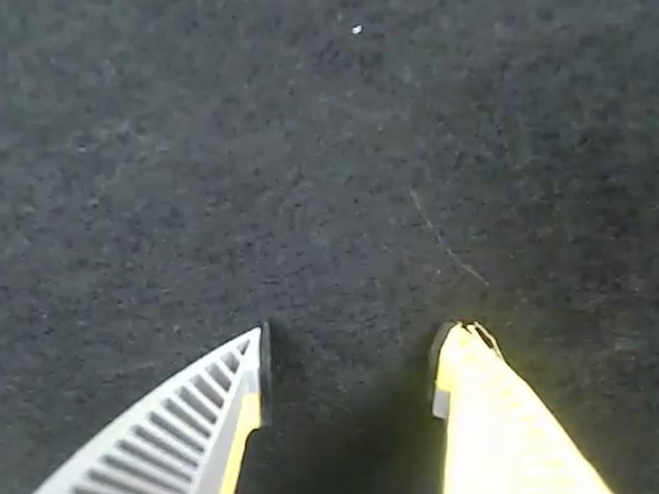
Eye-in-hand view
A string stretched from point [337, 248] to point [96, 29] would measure 0.069 m.
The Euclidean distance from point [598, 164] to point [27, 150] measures 0.123 m.
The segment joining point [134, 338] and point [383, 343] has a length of 0.061 m.
